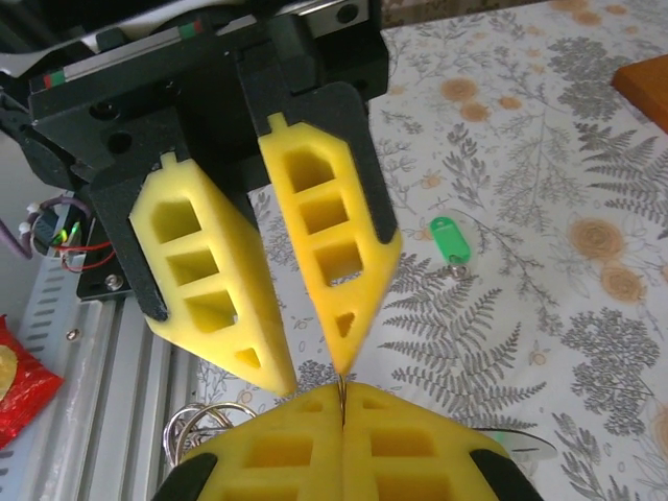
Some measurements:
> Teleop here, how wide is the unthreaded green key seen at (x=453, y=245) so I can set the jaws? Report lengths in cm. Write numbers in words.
Two centimetres.
